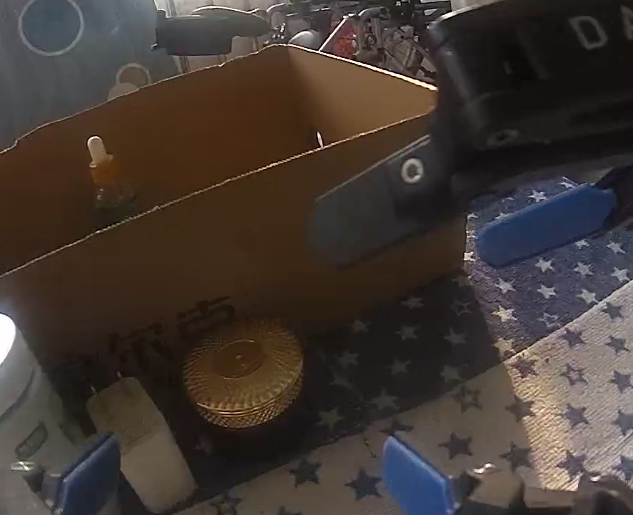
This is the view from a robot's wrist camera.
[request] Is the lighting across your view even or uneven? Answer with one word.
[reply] Uneven
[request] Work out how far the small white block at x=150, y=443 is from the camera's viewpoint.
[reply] 20.2 cm
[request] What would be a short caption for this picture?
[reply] Robot grippers beside a cardboard box
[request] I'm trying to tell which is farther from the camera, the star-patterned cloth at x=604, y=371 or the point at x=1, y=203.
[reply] the point at x=1, y=203
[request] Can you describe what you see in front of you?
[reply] An open cardboard box sits on a cloth printed with stars, with a dropper bottle inside it. In front of the box are a round gold-coloured patterned container and some whitish containers. Blue-tipped gripper fingers and a dark piece of robot hardware reach into the view.
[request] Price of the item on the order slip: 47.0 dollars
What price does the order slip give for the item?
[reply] The order slip gives a price of 47.0 dollars.
